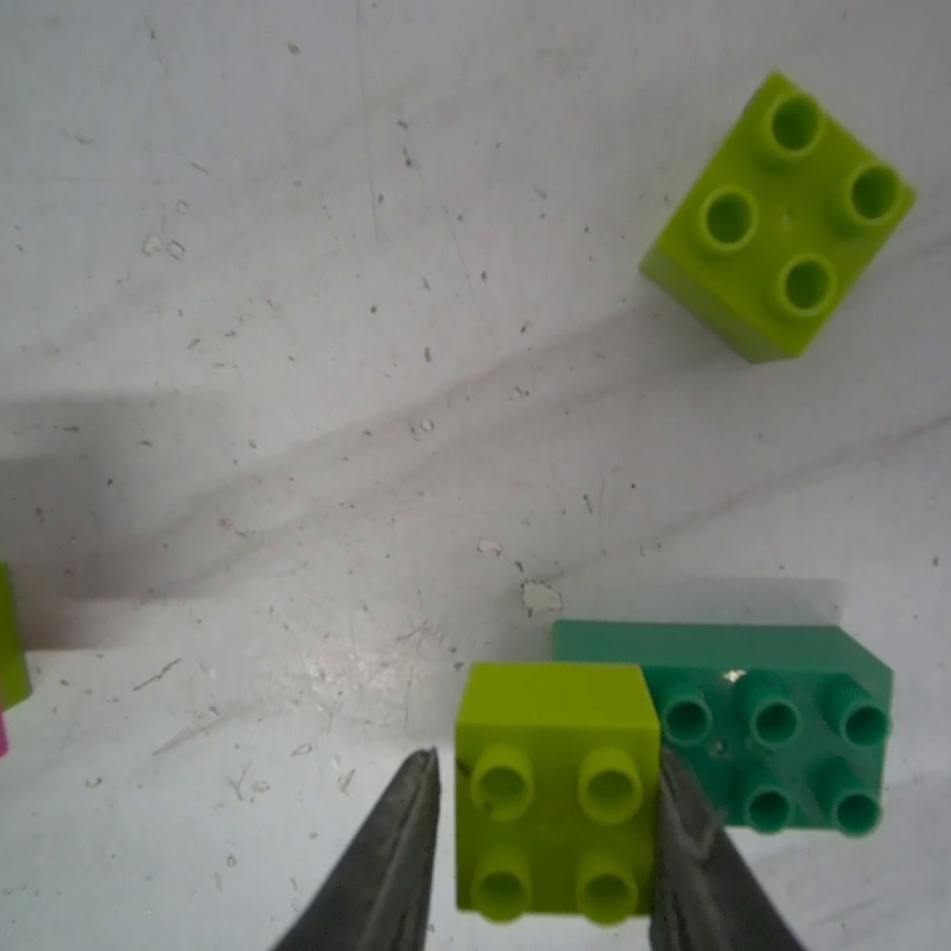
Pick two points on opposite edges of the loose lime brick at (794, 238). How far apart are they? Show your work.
Real size ≈ 3.1 cm
Edges: (704, 171), (855, 284)
Apparent size = √((855 - 704)² + (284 - 171)²) = 189 px
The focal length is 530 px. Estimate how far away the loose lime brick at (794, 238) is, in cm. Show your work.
Depth = focal length · real size / apparent size = 530 · 3.1 / 189 = 8.7 cm
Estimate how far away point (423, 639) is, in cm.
11.8
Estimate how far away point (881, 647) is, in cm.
11.6
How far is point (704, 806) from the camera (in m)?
0.077
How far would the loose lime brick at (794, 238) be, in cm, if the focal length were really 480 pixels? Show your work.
Depth = focal length · real size / apparent size = 480 · 3.1 / 189 = 7.9 cm
